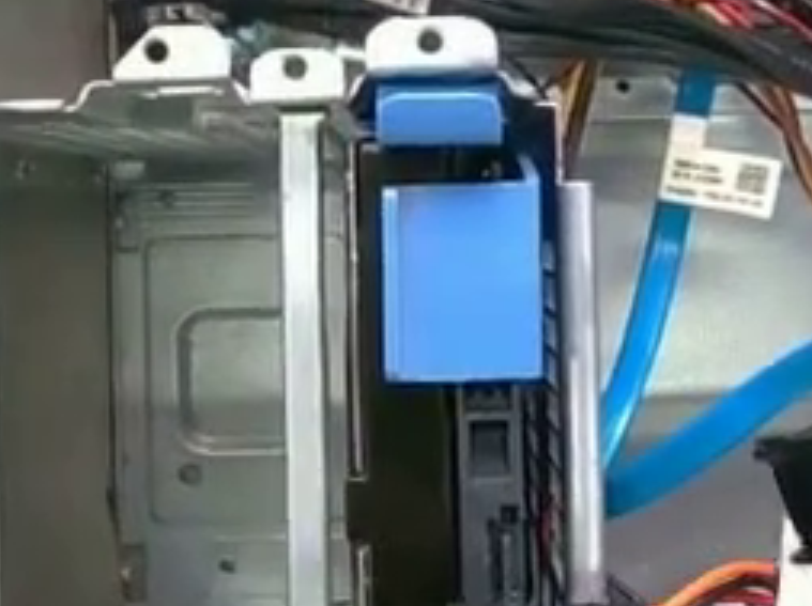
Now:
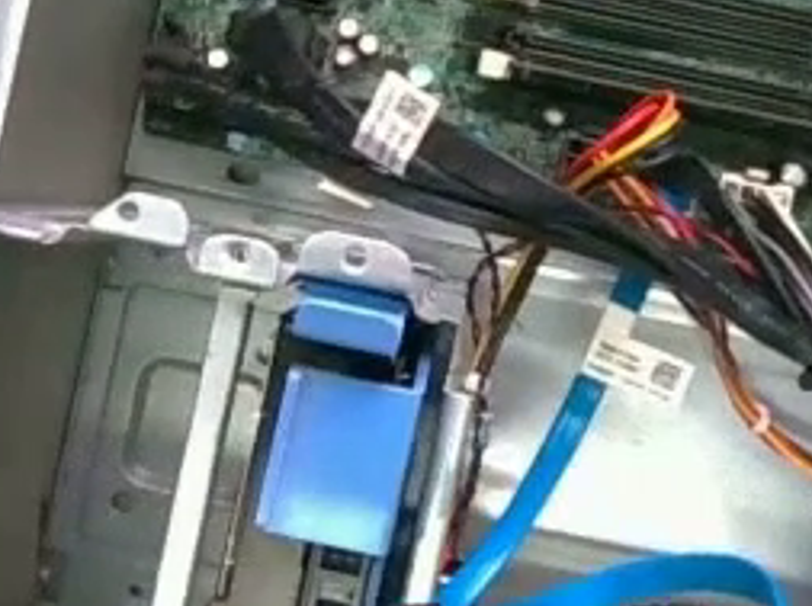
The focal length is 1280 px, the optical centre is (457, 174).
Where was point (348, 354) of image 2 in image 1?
[447, 153]
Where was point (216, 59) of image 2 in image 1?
out of view
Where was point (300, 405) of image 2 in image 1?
[403, 229]
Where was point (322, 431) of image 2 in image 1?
[436, 249]
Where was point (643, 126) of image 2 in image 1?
out of view
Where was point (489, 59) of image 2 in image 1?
out of view
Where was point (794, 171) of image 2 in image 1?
out of view
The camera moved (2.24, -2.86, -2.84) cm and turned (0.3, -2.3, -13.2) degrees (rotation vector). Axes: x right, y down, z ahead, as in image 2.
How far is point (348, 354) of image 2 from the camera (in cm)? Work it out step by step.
Match in image 1: (447, 153)
Lens distortion: small
With the camera's turn undone = (447, 153) rotated by (-0.3, 2.3, 13.2) degrees = (502, 164)
Disparity in y = 164 − 354 = -190 px
Pixels from centre = 164 − 174 = -10 px
Depth = (focal length × move down − pixels from centre × move ahead) / disparity = (1280 × (-2.86) − (-10) × (-2.84)) / (-190) = (-3660.8 − 28.4) / (-190) = -3689.2 / (-190) = 19.4 cm
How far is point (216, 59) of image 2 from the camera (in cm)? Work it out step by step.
Match in image 1: out of view, so can't triangulate
Depth by eye ≈ 32.6 cm
